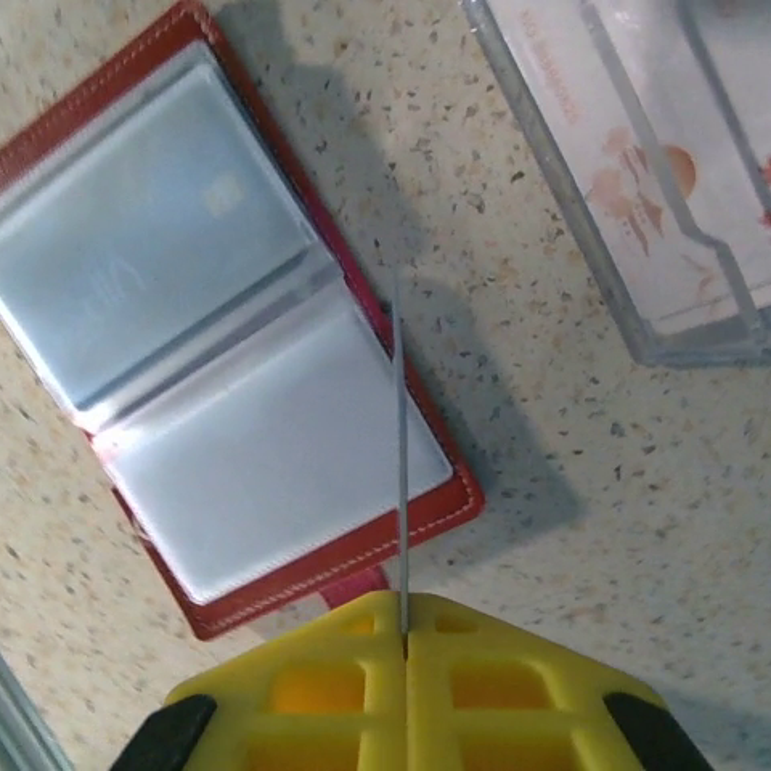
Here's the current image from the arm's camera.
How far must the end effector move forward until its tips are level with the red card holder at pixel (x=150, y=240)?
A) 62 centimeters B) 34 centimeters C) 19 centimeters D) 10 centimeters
D) 10 centimeters

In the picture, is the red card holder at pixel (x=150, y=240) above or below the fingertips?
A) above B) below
A) above

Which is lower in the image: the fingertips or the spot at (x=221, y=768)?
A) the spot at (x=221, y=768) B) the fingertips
A) the spot at (x=221, y=768)

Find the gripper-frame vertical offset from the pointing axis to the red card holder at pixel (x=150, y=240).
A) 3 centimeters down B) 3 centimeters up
B) 3 centimeters up

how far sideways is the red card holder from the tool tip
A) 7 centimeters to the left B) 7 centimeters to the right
A) 7 centimeters to the left

